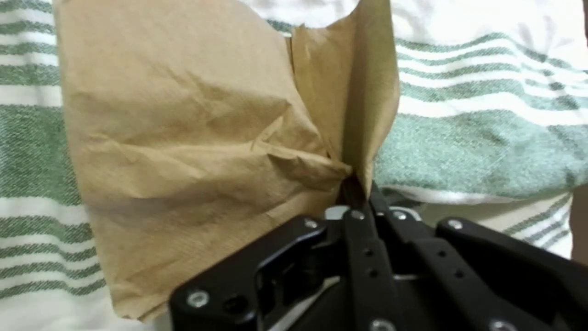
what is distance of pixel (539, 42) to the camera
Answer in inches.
It's roughly 9.7 inches from the lens.
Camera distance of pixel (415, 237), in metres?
Its depth is about 0.109 metres.
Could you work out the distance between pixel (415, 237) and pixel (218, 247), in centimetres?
About 9.4 centimetres, straight-line.
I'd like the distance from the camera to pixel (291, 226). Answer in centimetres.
Somewhere near 11.8 centimetres.
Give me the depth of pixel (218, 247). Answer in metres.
Depth: 0.162 metres.
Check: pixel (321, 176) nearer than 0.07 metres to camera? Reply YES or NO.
NO
